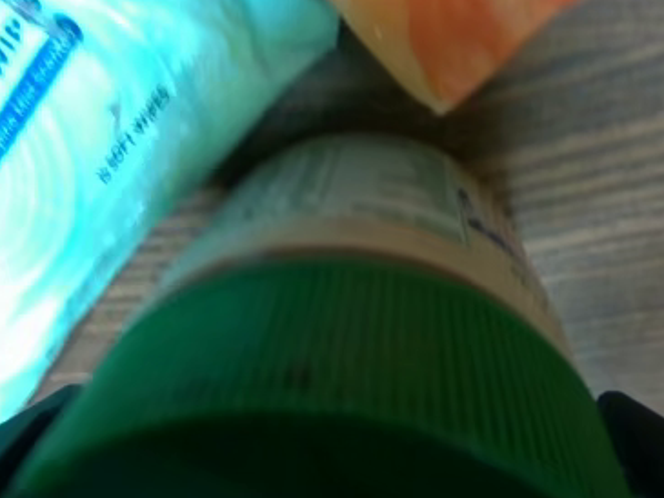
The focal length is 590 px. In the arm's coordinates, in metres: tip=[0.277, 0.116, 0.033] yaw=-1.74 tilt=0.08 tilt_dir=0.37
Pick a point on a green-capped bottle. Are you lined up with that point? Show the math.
Green-capped bottle: pixel (321, 408)
Where the gripper would land: (358, 290)
Offset right in the picture ≈ -0.001 m
Offset up in the picture ≈ 0.029 m, after correcting for the viewing angle (in raw pixels, the point is below the landing spot)
Picture right, in the arm's axes = (cos(yaw), sin(yaw)) = (cos(-1.74), sin(-1.74)) = (-0.168, -0.986)
Picture up, in the arm's axes = (-sin(yaw), cos(yaw)) = (0.986, -0.168)
Move = offset right × picture right + offset up × picture up = -0.001 × (-0.168, -0.986) + 0.029 × (0.986, -0.168) = (0.029, -0.004) m
Goal = tip + move = (0.277, 0.116) + (0.029, -0.004) = (0.306, 0.112) m
Distance to move = √(0.029² + (-0.004)²) = 0.029 m
Lined up (within 0.02 m)? 0.029 ≥ 0.02, so no
